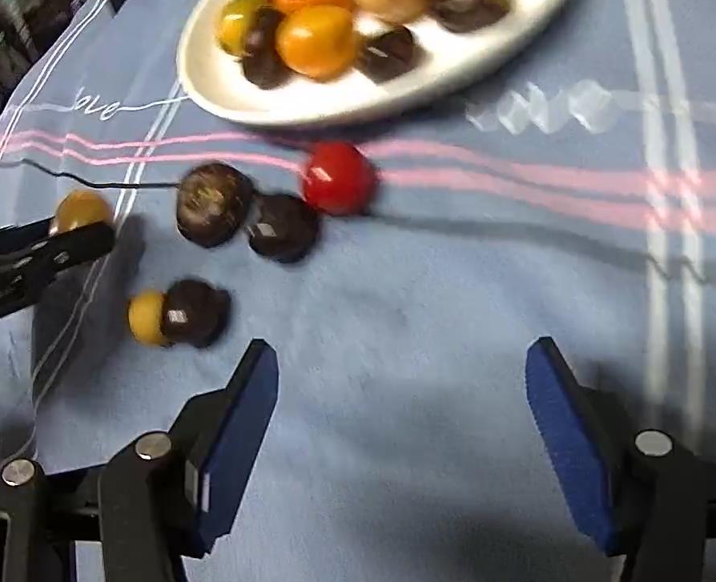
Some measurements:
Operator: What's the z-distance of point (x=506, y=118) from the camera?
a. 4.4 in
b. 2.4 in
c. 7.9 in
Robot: c
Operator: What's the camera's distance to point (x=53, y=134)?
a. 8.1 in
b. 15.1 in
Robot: b
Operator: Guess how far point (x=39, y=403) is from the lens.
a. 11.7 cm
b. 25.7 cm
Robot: b
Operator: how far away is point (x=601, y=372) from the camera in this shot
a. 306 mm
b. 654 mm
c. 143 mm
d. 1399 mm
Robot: c
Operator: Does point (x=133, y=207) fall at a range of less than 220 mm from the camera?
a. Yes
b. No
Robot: b
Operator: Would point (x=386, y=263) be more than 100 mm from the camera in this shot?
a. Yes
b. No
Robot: a
